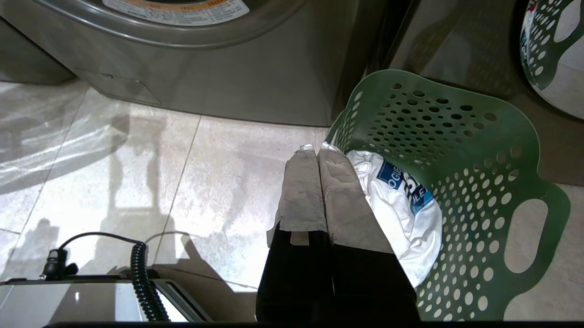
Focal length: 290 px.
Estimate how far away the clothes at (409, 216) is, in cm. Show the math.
Physical size: about 24.2 cm
Endpoints: (376, 153), (434, 262)
Size in pixels = sqrt((434 - 376)^2 + (262 - 153)^2) = 123 px
Depth = focal length * physical size / size in pixels = 290 * 24.2 / 123 = 57.1 cm
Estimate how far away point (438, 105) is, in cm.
48.0
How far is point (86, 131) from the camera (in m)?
0.778
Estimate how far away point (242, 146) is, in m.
0.765
